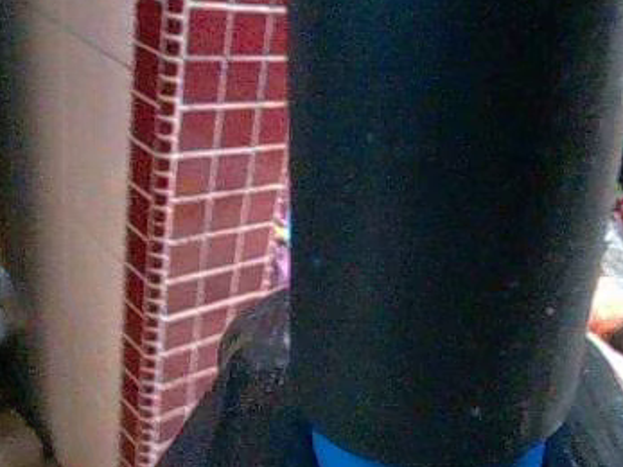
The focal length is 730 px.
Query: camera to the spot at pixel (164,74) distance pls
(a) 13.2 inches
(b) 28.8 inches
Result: (b) 28.8 inches
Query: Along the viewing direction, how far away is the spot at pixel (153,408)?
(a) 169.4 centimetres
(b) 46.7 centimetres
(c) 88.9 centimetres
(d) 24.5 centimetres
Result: (c) 88.9 centimetres
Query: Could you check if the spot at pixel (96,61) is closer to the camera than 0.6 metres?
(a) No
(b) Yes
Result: (a) No
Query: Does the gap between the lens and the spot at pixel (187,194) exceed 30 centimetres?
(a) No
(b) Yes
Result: (b) Yes
